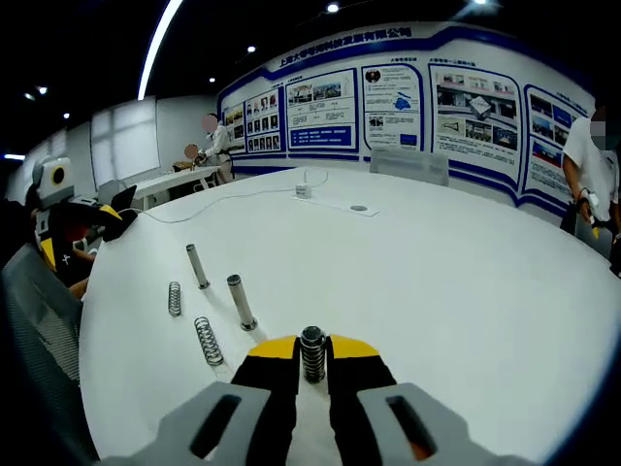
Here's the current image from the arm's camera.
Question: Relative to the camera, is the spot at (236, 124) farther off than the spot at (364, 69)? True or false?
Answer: True.

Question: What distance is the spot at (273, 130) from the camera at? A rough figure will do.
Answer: 9 feet.

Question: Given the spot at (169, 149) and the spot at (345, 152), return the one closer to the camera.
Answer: The spot at (345, 152).

